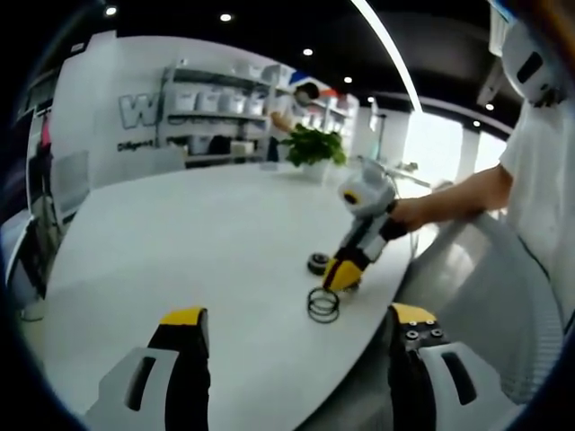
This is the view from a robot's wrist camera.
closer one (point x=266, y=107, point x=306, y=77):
Point x=266, y=107
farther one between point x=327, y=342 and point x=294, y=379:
Point x=327, y=342
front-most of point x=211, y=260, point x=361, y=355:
Point x=361, y=355
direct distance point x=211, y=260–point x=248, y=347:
17.8 cm
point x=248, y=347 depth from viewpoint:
17.6 cm
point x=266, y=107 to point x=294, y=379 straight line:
296.0 cm
